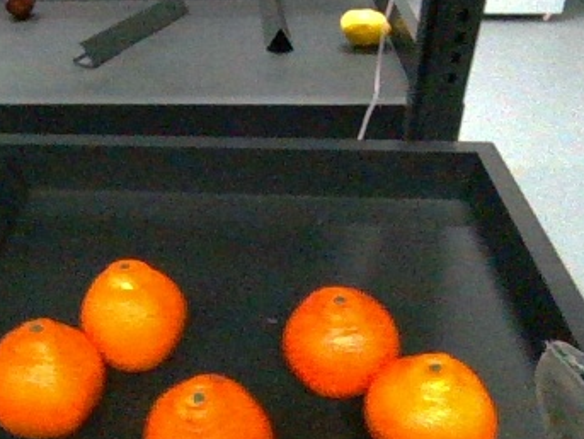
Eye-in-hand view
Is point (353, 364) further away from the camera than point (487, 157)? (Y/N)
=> N.
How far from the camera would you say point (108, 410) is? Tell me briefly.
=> Close to 57.6 cm.
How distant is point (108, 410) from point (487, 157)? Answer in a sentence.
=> They're about 55.4 cm apart.
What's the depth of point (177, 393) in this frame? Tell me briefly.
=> Around 49.7 cm.
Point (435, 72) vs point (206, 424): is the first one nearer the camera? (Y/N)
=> N.
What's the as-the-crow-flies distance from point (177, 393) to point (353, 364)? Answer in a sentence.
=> My estimate is 15.0 cm.
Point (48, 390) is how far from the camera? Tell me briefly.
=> About 50.9 cm from the camera.
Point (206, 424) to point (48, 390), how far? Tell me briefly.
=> Best guess: 13.4 cm.
